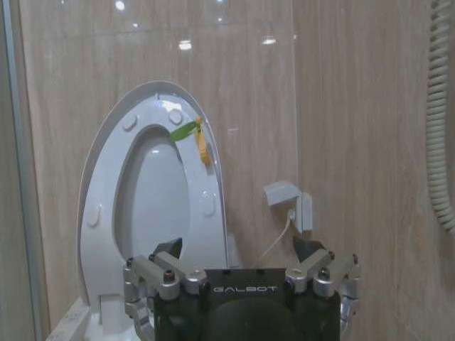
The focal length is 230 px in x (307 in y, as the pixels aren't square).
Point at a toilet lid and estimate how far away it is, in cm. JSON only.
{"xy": [149, 193], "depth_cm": 65.4}
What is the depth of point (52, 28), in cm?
90.0
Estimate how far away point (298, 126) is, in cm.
91.5
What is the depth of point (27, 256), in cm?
91.5
